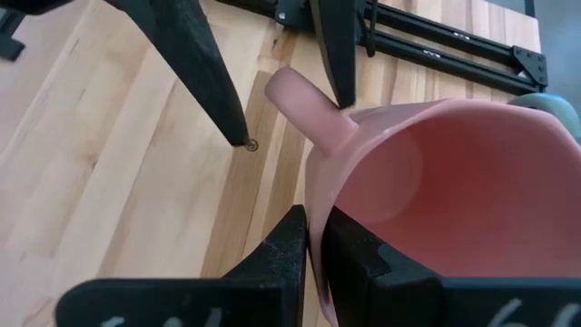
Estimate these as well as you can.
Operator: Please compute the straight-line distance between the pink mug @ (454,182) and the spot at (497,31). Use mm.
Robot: They're about 533 millimetres apart.
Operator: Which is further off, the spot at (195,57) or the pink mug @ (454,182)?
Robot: The pink mug @ (454,182) is the farther one.
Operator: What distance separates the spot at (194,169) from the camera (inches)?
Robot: It's about 13.7 inches away.
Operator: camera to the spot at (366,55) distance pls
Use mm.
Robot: Its depth is about 444 millimetres.
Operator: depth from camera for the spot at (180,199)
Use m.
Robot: 0.335 metres, roughly.
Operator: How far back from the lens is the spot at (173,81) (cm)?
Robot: Its depth is about 37.6 centimetres.
